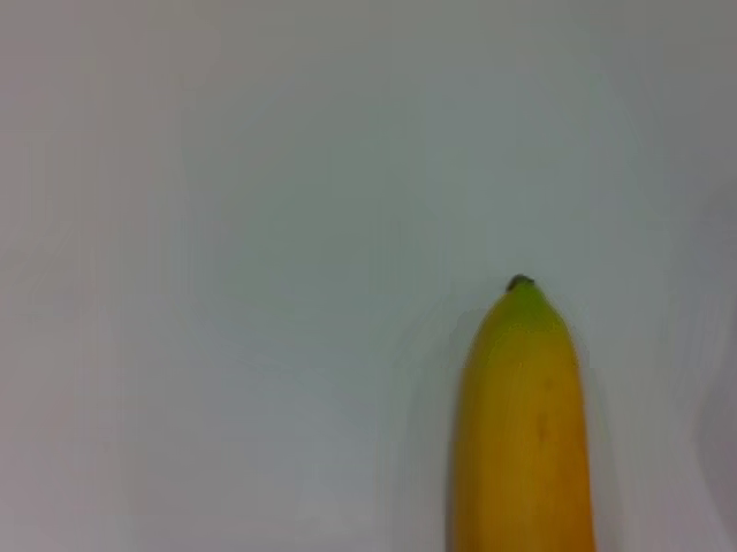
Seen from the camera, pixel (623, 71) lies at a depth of 28.7 cm.
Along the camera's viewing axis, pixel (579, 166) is 27.0 cm out.
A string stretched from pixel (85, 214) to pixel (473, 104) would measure 16.1 cm.
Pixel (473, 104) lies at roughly 28.6 cm from the camera.
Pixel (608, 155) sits 27.1 cm from the camera.
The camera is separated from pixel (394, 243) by 26.7 cm.
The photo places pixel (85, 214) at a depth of 27.7 cm.
